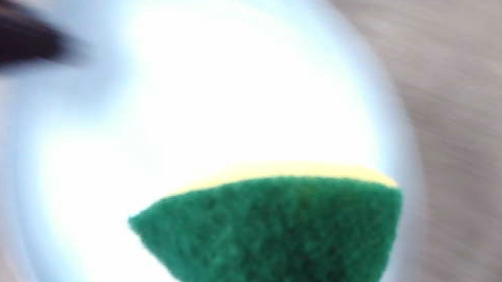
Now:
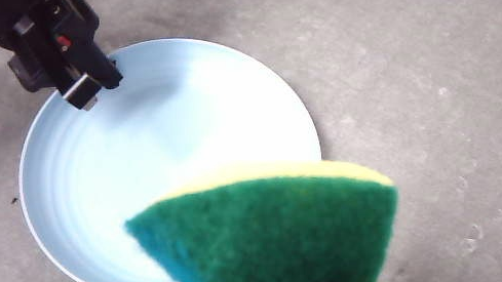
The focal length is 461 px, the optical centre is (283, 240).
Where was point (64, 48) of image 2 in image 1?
moved
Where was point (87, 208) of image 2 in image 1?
hidden
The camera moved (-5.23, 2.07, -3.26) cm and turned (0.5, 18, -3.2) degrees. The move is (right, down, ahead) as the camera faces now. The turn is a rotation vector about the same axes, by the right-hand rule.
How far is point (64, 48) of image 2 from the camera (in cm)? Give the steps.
In image 1: it moved, so can't triangulate
Depth ≈ 27.9 cm
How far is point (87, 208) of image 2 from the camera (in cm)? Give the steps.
In image 1: hidden, so can't triangulate
Depth ≈ 32.4 cm
